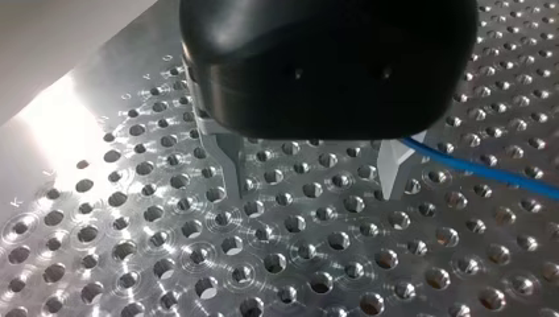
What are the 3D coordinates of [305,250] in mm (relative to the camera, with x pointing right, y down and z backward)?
(9, 33, -167)

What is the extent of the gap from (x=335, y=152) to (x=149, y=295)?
106 millimetres

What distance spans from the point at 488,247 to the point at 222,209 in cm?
11.4

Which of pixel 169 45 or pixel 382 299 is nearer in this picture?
pixel 382 299

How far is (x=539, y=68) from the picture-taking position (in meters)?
0.23

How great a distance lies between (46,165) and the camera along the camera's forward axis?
202 millimetres

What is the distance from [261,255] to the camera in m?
0.17

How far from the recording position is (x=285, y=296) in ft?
0.51

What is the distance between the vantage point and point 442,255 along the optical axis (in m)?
0.16

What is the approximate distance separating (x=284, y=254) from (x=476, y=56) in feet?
0.57

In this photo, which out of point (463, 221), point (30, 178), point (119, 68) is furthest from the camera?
point (119, 68)

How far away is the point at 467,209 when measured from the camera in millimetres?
176

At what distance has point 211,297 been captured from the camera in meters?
0.15

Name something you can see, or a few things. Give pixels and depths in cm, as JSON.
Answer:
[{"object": "silver perforated metal tabletop", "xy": [132, 251], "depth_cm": 17.0}]

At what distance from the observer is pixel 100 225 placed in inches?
7.03

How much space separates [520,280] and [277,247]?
9.5 centimetres

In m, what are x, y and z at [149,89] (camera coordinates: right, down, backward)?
(-0.079, -0.048, -0.237)

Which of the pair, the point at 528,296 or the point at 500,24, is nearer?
the point at 528,296
